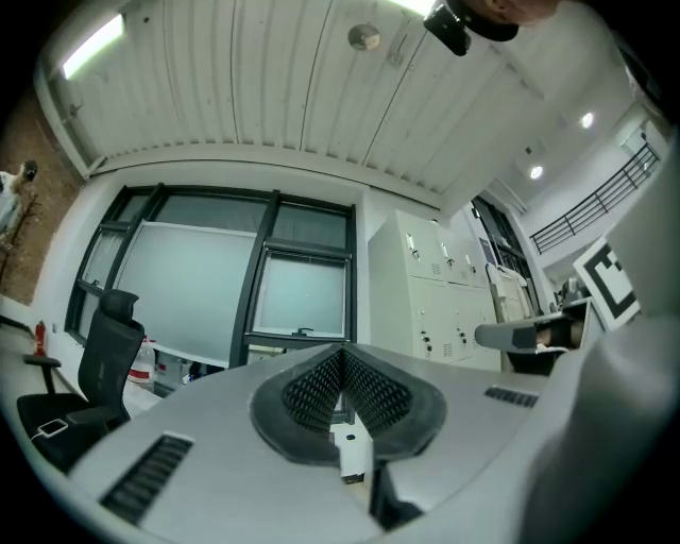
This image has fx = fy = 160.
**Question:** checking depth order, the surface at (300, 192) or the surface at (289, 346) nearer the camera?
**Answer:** the surface at (289, 346)

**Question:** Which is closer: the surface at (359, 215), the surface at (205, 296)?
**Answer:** the surface at (205, 296)

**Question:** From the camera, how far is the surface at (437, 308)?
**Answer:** 735 millimetres

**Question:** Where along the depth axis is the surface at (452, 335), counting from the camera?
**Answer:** 702 millimetres

